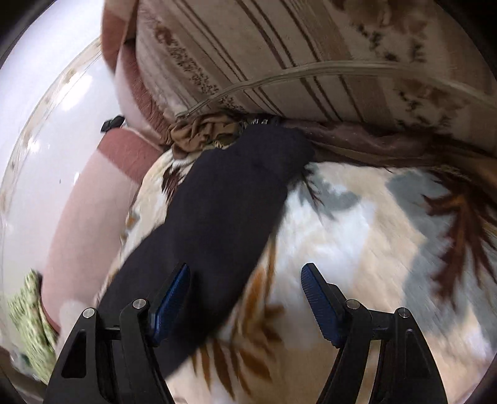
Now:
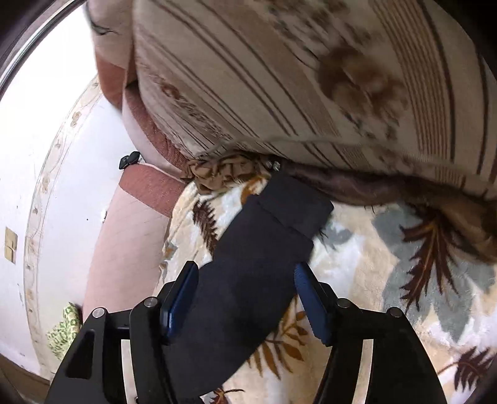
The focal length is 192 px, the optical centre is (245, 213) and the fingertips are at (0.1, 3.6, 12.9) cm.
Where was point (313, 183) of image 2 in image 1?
[307, 134]
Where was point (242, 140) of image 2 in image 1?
[229, 91]
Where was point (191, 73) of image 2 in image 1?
[187, 6]
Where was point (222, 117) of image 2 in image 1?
[210, 60]
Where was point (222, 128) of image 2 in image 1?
[209, 76]
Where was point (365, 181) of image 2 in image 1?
[379, 135]
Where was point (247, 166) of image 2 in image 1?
[230, 127]
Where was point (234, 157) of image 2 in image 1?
[217, 115]
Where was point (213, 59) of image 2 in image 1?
out of view
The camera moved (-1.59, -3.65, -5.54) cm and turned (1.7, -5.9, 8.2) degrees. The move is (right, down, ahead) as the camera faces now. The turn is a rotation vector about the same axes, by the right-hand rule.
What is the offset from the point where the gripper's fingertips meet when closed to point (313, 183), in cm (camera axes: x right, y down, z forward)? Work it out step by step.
Match in image 1: (307, 134)
Lens distortion: too large to triangulate
Depth by eye ≈ 19.6 cm
Right of the camera ≈ 7.3 cm
Down from the camera ≈ -3.3 cm
From the fingertips = (right, down, depth) − fingertips = (7.3, -3.3, 19.6) − (0.1, 3.6, 12.9) = (7.2, -6.9, 6.7) cm
Between the fingers? no
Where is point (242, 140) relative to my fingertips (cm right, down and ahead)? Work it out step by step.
Match in image 1: (229, 91)
Lens distortion: too large to triangulate
Depth by eye ≈ 26.6 cm
Right of the camera ≈ -0.4 cm
Down from the camera ≈ -10.8 cm
From the fingertips = (right, down, depth) − fingertips = (-0.4, -10.8, 26.6) − (0.1, 3.6, 12.9) = (-0.5, -14.4, 13.7) cm
Between the fingers? no
